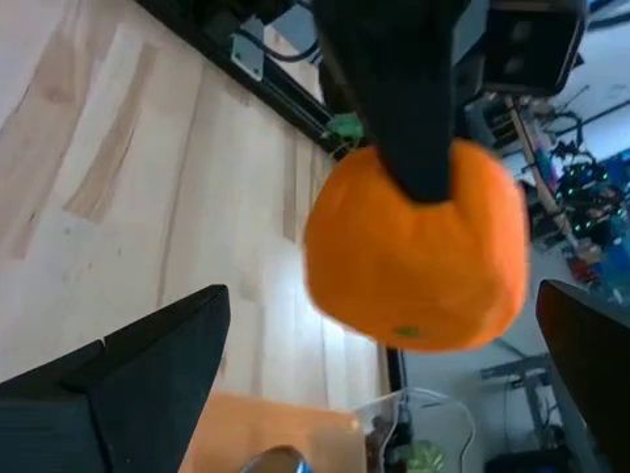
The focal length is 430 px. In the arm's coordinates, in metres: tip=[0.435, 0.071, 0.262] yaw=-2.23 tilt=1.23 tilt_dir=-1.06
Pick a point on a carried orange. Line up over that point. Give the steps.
Carried orange: pixel (415, 250)
Spot straight below the gripper: (23, 457)
Error right in the image ≈ -0.001 m
Error up in the image ≈ 0.012 m
Image right, in the arm's axes = (cos(yaw), sin(yaw)) = (cos(-2.23), sin(-2.23)) = (-0.612, -0.790)
Image up, in the arm's axes = (-sin(yaw), cos(yaw)) = (0.790, -0.612)
Move = error right × image right + error up × image up = -0.001 × (-0.612, -0.790) + 0.012 × (0.790, -0.612) = (0.010, -0.007) m
New position = tip + move = (0.435, 0.071) + (0.010, -0.007) = (0.445, 0.064) m
Distance to move = √(0.010² + (-0.007)²) = 0.012 m
Lined up already (within 0.02 m)? 0.012 < 0.02, so yes
